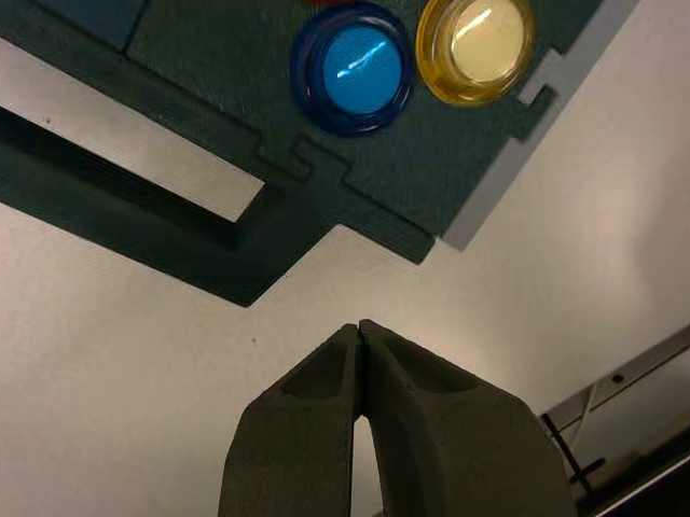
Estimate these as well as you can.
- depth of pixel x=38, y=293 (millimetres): 210
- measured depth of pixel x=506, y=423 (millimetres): 78
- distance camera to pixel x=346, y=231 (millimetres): 234
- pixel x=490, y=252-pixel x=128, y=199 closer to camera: pixel x=128, y=199
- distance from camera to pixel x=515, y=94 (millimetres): 135
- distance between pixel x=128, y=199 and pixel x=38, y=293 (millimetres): 128
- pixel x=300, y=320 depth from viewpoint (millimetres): 248
